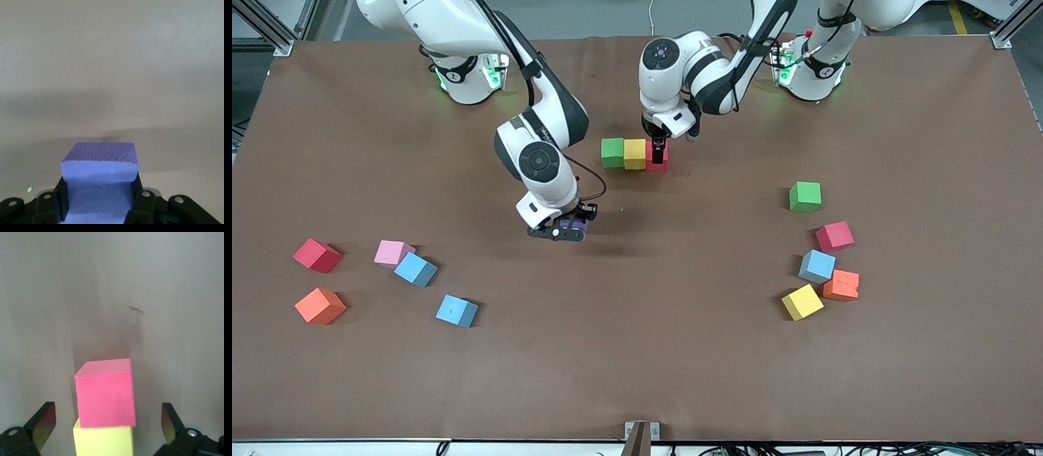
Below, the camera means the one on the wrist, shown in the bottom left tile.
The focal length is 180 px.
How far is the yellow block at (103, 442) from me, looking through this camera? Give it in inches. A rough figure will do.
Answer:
roughly 8 inches
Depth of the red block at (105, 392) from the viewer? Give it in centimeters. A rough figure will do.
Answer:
roughly 18 centimeters
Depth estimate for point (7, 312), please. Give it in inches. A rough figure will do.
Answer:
roughly 10 inches
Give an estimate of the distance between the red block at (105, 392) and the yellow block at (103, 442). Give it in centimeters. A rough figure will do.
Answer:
roughly 6 centimeters
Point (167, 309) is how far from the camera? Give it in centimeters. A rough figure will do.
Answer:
roughly 22 centimeters
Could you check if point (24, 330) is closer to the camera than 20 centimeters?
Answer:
no
